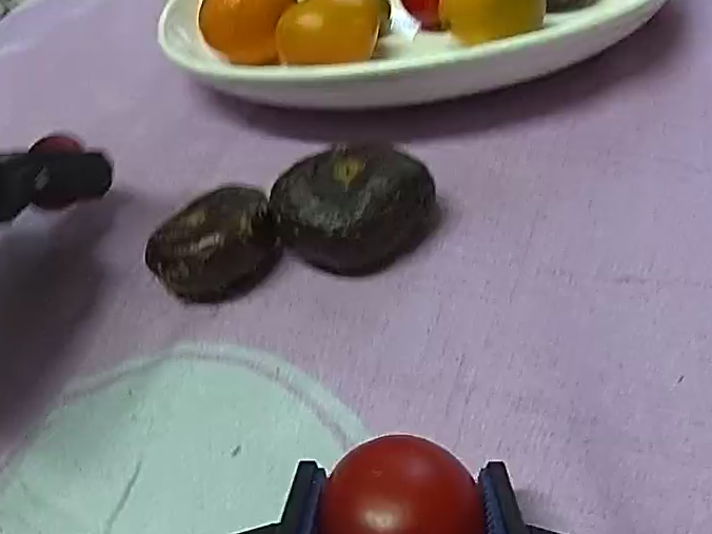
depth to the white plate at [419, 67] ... 19.2 centimeters.
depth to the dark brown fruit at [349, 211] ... 17.3 centimeters.
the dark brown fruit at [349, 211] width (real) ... 4.6 centimeters.
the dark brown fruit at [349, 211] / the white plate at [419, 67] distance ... 5.6 centimeters.
